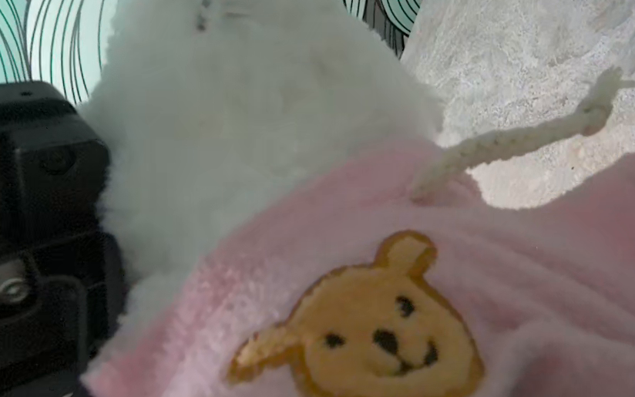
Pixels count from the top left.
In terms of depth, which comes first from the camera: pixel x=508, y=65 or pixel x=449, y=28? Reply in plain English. Pixel x=508, y=65 sits closer.
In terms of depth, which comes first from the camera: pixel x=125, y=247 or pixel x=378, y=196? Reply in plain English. Pixel x=378, y=196 sits closer.
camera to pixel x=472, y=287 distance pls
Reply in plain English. About 8.3 cm.
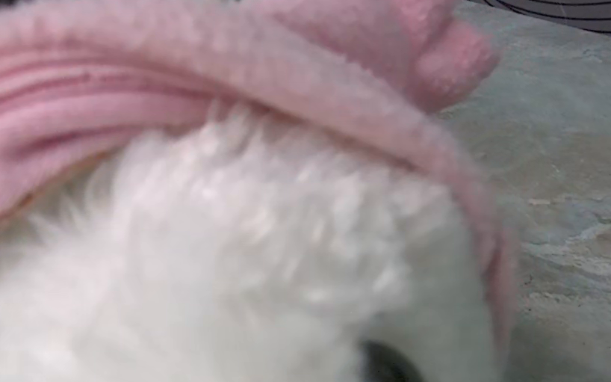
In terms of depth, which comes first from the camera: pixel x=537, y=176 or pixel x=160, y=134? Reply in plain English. Pixel x=160, y=134 sits closer.
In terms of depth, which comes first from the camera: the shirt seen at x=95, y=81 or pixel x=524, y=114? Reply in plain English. The shirt seen at x=95, y=81 sits closer.
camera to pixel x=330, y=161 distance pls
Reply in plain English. About 6.4 cm.
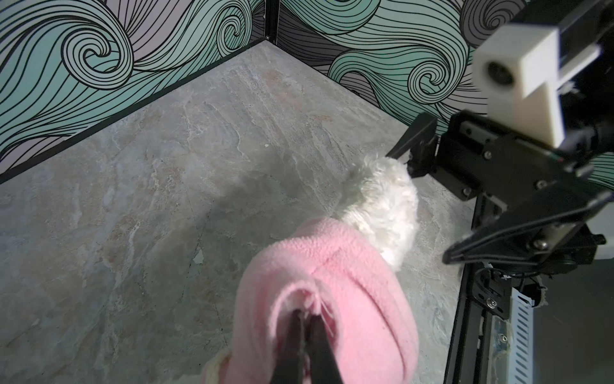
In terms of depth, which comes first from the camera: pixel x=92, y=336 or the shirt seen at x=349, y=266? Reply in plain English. The shirt seen at x=349, y=266 sits closer.
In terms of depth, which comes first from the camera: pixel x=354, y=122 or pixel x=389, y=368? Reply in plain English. Pixel x=389, y=368 sits closer.
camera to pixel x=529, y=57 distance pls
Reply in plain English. About 11.4 cm.
